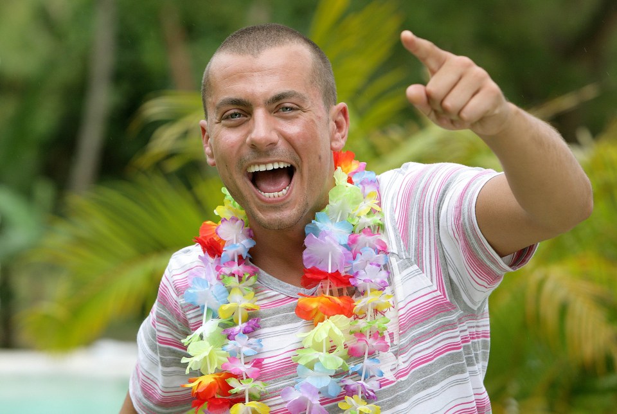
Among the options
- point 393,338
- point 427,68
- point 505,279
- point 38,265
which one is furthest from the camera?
point 38,265

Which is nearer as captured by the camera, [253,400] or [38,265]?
[253,400]

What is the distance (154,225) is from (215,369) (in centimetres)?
211

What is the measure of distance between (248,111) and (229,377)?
0.72 m

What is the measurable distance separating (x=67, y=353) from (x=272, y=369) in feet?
8.73

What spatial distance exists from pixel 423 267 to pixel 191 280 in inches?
26.1

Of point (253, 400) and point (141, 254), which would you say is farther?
point (141, 254)

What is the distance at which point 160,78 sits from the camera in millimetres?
15828

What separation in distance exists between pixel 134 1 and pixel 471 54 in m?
6.47

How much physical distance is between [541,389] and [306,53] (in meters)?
2.89

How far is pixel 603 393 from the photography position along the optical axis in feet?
14.5

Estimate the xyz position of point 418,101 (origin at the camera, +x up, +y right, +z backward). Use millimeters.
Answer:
(195, 204, -1474)

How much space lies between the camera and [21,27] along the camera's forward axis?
15250 millimetres

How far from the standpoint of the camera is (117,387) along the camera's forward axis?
9.28m

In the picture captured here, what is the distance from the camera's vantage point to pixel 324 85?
2289 mm

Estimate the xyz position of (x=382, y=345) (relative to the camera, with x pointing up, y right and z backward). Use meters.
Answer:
(-0.35, 0.18, -1.98)

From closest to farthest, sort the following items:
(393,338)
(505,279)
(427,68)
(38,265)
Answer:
(427,68), (393,338), (505,279), (38,265)

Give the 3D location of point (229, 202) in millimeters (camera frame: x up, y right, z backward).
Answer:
(15, -243, -2445)

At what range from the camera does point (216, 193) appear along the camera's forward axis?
4023mm

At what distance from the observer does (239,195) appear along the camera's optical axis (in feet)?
7.22

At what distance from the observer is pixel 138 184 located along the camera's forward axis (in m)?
4.46

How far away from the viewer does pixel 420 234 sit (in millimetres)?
2029

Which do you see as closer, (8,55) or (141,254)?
(141,254)
